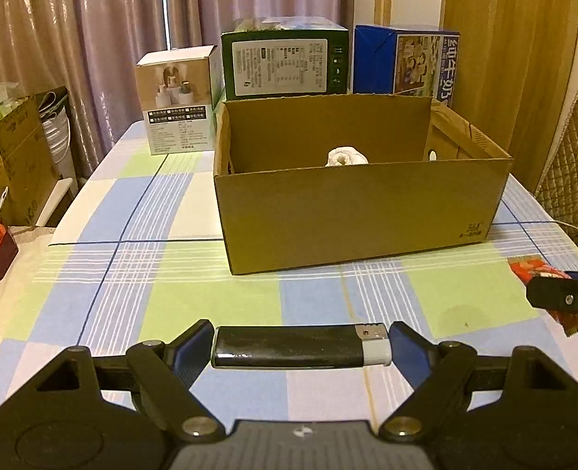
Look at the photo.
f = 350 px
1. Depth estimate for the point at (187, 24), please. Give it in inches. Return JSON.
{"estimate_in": 49.8}
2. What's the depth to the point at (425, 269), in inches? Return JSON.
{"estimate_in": 15.2}
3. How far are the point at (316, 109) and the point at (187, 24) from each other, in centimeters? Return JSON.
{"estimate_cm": 116.9}
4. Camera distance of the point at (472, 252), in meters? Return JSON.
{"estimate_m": 0.407}
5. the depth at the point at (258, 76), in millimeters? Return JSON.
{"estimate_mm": 518}
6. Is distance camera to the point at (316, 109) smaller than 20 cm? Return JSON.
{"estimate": false}
